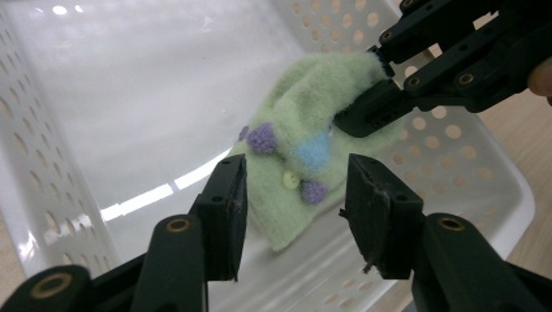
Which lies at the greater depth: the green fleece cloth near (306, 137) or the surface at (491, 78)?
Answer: the green fleece cloth near (306, 137)
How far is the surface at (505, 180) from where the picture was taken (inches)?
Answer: 6.3 inches
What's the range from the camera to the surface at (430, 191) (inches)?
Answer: 7.9 inches
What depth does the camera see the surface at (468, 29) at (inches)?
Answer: 5.9 inches
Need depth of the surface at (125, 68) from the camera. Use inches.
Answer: 7.5 inches
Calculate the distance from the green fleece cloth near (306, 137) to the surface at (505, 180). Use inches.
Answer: 4.6 inches
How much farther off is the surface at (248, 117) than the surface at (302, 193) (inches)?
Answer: 1.9 inches
